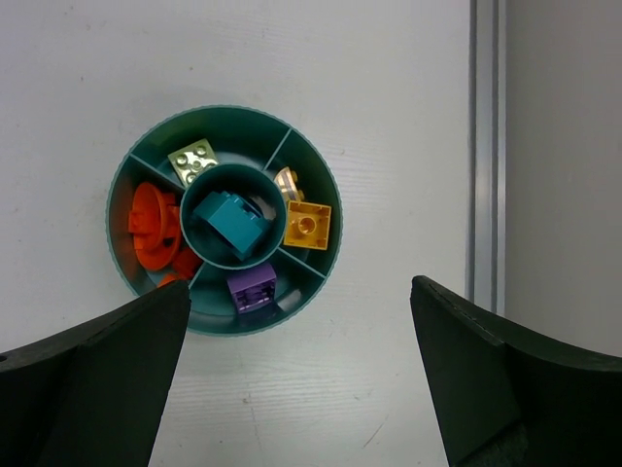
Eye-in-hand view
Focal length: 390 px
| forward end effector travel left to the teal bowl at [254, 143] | 6.5 inches |
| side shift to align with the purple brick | Left: 1.4 inches |
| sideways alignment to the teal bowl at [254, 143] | Left: 1.6 inches |
